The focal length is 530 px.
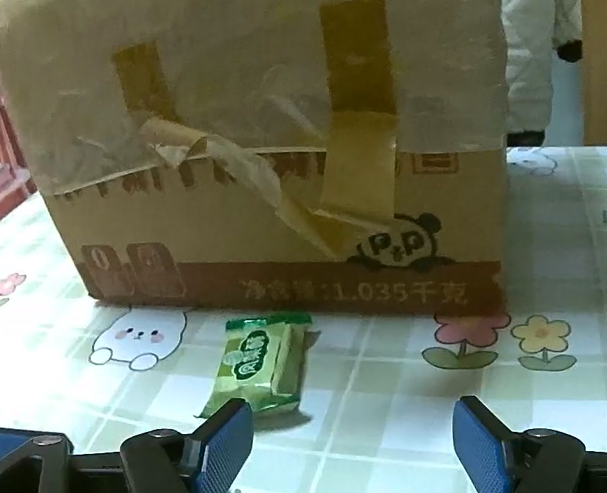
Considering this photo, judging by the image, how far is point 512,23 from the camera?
27.20 inches

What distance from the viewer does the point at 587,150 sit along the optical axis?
422mm

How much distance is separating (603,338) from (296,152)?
0.183 meters

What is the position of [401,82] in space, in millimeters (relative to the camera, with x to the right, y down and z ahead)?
(41, -72, 221)

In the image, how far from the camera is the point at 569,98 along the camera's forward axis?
788 millimetres

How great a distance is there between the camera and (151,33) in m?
0.240

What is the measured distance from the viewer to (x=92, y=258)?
0.352 meters

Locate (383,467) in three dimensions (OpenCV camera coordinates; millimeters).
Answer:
(33, 95, 213)

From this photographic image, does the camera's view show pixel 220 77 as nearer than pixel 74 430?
Yes

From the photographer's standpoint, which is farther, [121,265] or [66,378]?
[121,265]

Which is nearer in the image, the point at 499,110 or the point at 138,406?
the point at 499,110

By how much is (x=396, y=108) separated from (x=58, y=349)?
27.9 centimetres

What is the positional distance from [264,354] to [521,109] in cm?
68.1

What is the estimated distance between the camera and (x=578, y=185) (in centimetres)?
37.4

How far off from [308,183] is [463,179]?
7.6 centimetres

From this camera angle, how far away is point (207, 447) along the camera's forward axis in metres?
0.094

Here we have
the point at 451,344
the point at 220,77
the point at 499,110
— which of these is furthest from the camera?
the point at 451,344

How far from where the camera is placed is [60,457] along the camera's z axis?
0.079 m

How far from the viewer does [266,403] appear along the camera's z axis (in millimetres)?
249

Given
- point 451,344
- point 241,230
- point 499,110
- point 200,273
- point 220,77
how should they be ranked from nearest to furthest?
point 499,110 → point 220,77 → point 451,344 → point 241,230 → point 200,273

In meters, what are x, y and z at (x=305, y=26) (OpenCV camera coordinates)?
(-0.001, -0.096, 0.218)

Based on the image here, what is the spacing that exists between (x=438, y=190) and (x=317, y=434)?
129 millimetres

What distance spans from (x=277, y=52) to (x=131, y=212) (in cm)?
14.2
